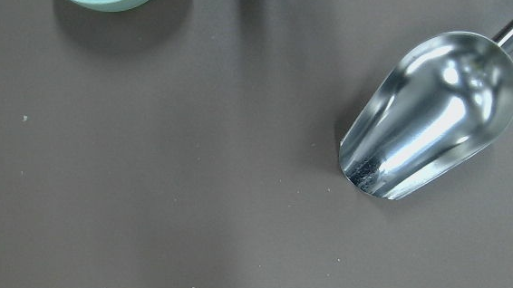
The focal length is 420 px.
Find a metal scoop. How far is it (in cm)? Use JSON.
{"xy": [441, 107], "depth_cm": 35.0}
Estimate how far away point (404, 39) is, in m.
0.378
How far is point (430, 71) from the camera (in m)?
0.349
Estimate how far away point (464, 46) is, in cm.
34.1
